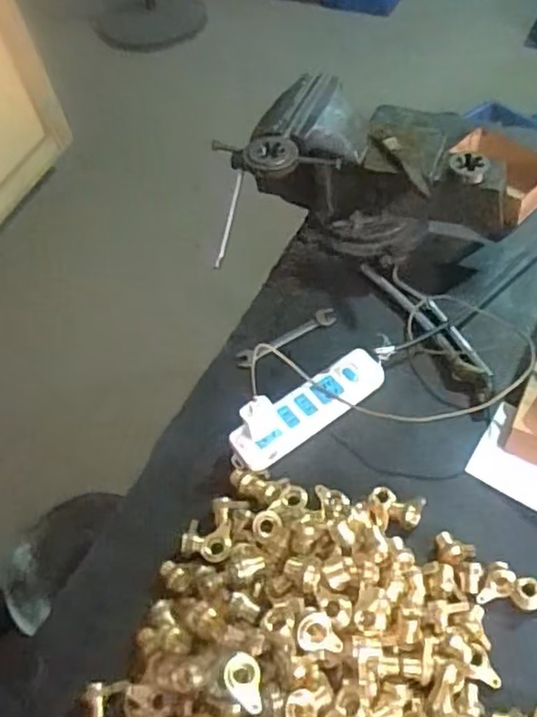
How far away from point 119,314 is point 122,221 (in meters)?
0.34

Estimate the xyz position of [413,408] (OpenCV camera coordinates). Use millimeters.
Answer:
(188, 61, 823)

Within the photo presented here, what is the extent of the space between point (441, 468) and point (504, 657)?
0.20 meters

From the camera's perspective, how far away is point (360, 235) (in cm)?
94.6

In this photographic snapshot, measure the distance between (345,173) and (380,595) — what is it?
1.863 ft

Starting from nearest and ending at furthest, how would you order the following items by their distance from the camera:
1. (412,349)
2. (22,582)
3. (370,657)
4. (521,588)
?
(370,657) → (521,588) → (412,349) → (22,582)

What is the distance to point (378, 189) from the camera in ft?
3.04

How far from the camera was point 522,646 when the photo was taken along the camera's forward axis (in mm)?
652

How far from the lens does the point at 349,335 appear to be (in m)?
0.88

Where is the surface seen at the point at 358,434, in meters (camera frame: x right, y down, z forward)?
(0.114, 0.090, 0.796)

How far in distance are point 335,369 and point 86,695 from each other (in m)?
0.43

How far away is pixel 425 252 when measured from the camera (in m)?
0.98

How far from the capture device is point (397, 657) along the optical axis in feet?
2.05

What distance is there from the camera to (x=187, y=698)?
619 mm

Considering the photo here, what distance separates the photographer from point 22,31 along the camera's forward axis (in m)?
1.68

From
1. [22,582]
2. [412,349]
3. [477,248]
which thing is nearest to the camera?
[412,349]

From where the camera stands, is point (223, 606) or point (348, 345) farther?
point (348, 345)

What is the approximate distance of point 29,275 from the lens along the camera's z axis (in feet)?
6.68

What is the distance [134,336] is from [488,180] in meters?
1.30

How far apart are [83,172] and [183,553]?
68.11 inches

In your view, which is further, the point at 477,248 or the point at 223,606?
the point at 477,248

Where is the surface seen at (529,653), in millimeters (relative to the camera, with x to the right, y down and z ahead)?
(263, 292, 649)
